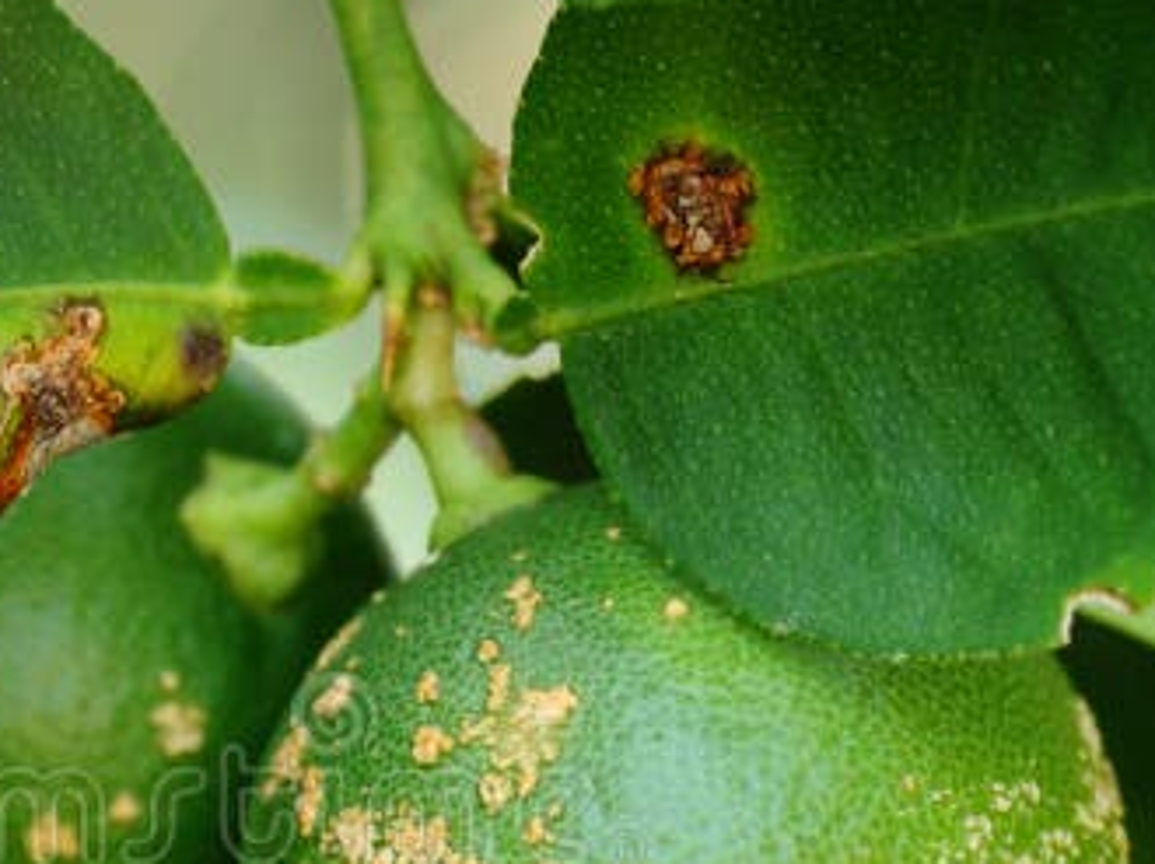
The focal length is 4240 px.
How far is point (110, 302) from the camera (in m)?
0.20
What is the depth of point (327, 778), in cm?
20.5
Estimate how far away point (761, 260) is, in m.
0.20
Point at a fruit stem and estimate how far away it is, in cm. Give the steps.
Location: (285, 501)
Edge pixels: (215, 561), (390, 411)
Apparent span = sqrt((390 - 215)**2 + (561 - 411)**2) = 230 px
Real span ~ 1.2 cm
Distance from the camera = focal length * real span / apparent span = 4240 * 1.2 / 230 = 22.1 cm
